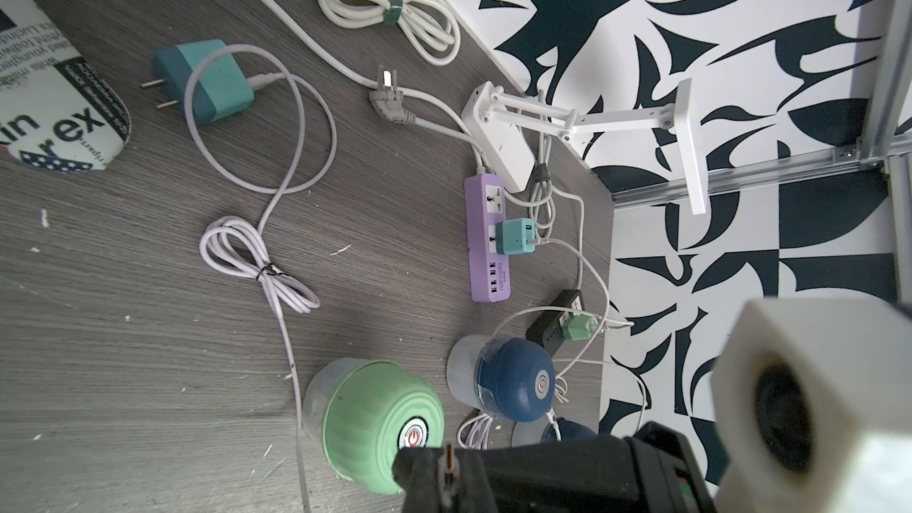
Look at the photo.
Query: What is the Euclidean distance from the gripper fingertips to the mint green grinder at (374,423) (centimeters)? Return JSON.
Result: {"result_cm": 13.9}
